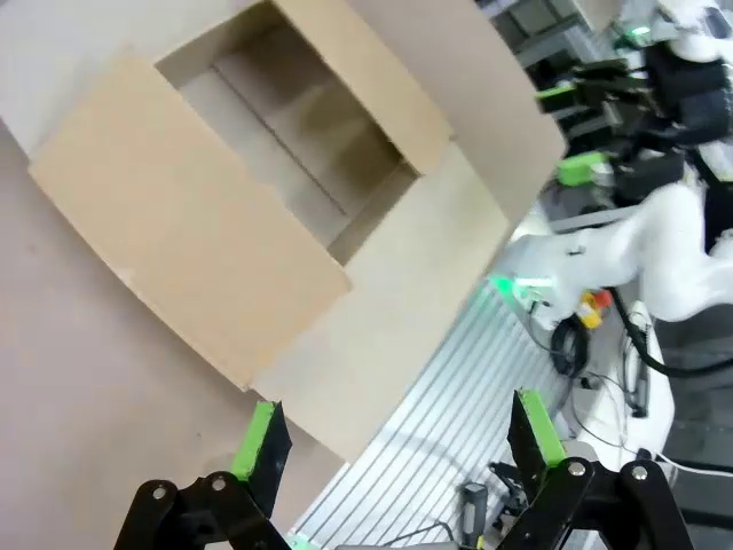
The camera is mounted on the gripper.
Depth reading at the point at x=83, y=89? Answer in a sentence.
It's roughly 0.274 m from the lens.
Quick one: how much further out is the point at x=225, y=460 than the point at x=81, y=379? Tell me briefly.
About 0.081 m further away.
camera to the point at x=207, y=377 distance pls
Tell me briefly.
Maybe 0.414 m.
The point at x=85, y=300 and the point at x=570, y=509: which one is nearer to the camera? Tell me briefly.
Looks like the point at x=570, y=509.
Say the depth of the point at x=173, y=355. Answer in a sentence.
It's about 0.394 m away.
Quick check: how far is the point at x=570, y=509 from the point at x=173, y=355? Tell me briefly.
Roughly 0.396 m.
